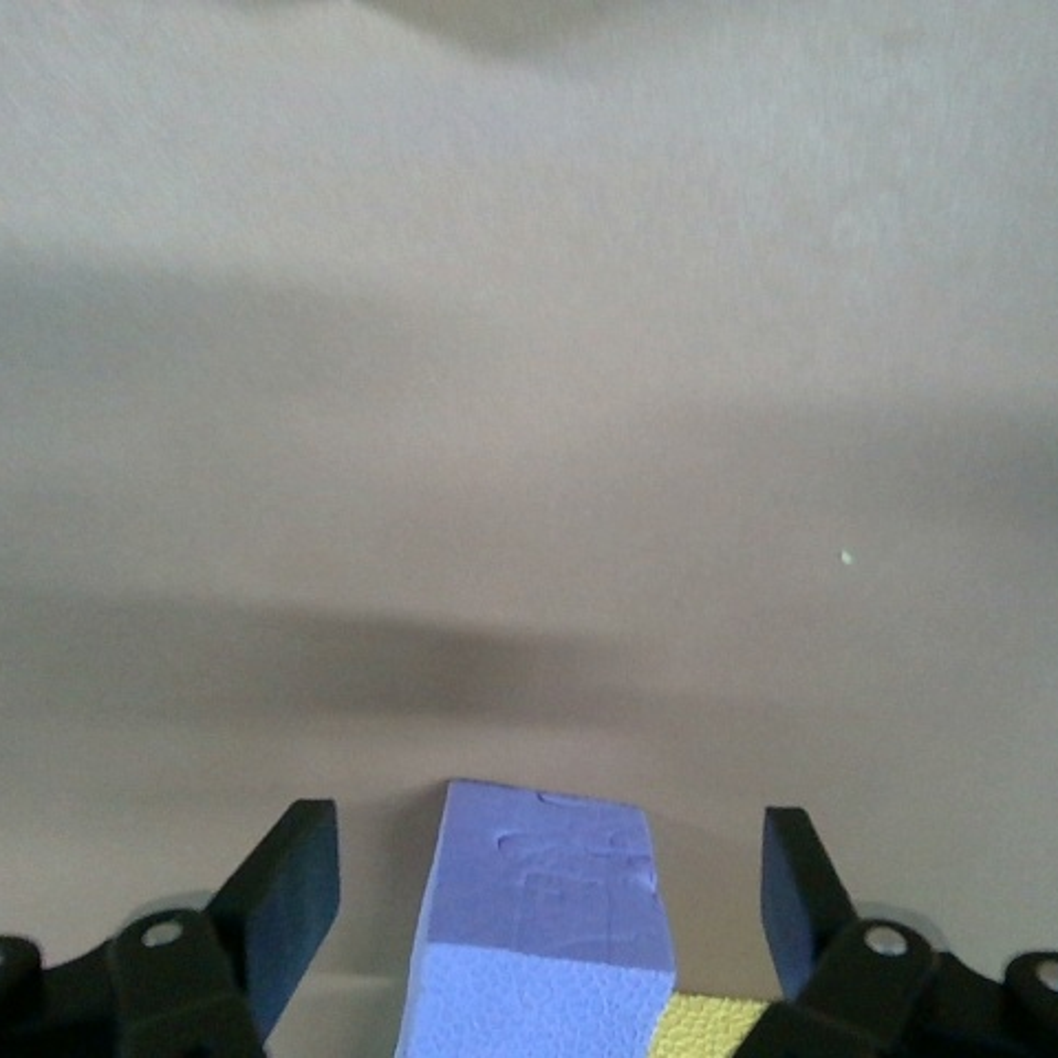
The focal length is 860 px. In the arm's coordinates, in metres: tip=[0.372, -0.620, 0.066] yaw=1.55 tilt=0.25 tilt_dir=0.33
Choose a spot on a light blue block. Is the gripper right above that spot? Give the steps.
Light blue block: at (541, 957)
Spot straight below the gripper: (542, 679)
Offset right in the image ≈ -0.003 m
Offset up in the image ≈ -0.033 m
Image right, in the arm's axes = (cos(yaw), sin(yaw)) = (cos(1.55), sin(1.55)) = (0.021, 1.000)
Image up, in the arm's axes = (-sin(yaw), cos(yaw)) = (-1.000, 0.021)
Move = offset right × image right + offset up × image up = -0.003 × (0.021, 1.000) + (-0.033) × (-1.000, 0.021) = (0.033, -0.004) m
Goal = tip + move = (0.372, -0.620) + (0.033, -0.004) = (0.405, -0.624) m
Length of the move = √(0.033² + (-0.004)²) = 0.033 m
Lined up (within 0.02 m)? 0.033 ≥ 0.02, so no
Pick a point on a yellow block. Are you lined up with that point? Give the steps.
Yellow block: at (702, 1026)
Spot straight below the gripper: (542, 679)
Offset right in the image ≈ 0.045 m
Offset up in the image ≈ -0.124 m
Image right, in the arm's axes = (cos(yaw), sin(yaw)) = (cos(1.55), sin(1.55)) = (0.021, 1.000)
Image up, in the arm's axes = (-sin(yaw), cos(yaw)) = (-1.000, 0.021)
Move = offset right × image right + offset up × image up = 0.045 × (0.021, 1.000) + (-0.124) × (-1.000, 0.021) = (0.125, 0.042) m
Goal = tip + move = (0.372, -0.620) + (0.125, 0.042) = (0.497, -0.578) m
Length of the move = √(0.125² + 0.042²) = 0.132 m
Lined up (within 0.02 m)? 0.132 ≥ 0.02, so no
